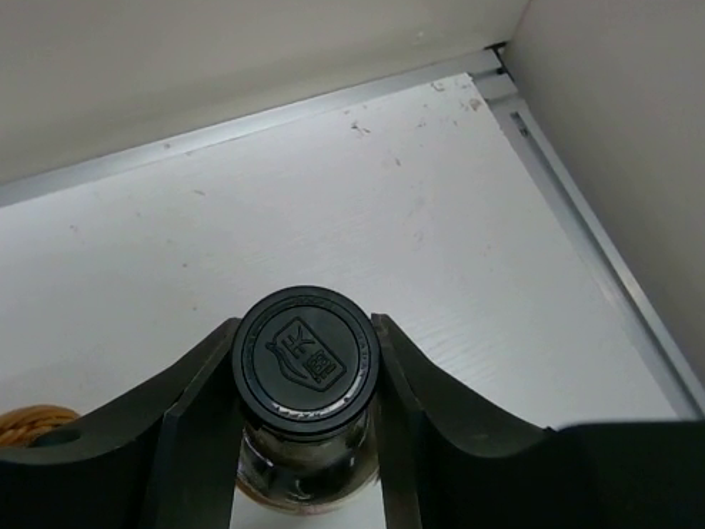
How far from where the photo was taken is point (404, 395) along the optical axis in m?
0.090

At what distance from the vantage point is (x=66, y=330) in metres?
0.353

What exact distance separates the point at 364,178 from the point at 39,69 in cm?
22.8

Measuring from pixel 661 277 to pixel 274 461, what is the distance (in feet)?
1.284

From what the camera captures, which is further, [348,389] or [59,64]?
[59,64]

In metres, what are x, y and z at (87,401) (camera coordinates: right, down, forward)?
(-0.163, 0.084, 0.338)

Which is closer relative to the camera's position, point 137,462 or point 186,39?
point 137,462

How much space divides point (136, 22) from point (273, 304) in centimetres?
28.6

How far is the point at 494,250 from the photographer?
0.410 metres

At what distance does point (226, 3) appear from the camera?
0.350 m

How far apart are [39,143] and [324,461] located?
362mm

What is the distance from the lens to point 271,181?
41.2cm

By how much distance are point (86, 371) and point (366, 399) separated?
29.1 centimetres

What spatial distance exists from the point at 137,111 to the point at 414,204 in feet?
0.705

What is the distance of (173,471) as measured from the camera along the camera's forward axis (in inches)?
3.00

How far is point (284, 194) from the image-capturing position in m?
0.409

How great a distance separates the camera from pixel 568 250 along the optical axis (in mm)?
417

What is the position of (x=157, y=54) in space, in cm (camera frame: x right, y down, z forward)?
(-12.9, -13.9, 36.4)

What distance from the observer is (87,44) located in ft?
1.093

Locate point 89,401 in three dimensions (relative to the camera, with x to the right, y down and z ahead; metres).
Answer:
(-0.162, 0.084, 0.338)

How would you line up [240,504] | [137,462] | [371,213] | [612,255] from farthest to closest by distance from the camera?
[612,255]
[371,213]
[240,504]
[137,462]

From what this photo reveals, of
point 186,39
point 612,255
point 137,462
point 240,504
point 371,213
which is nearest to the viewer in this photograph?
point 137,462
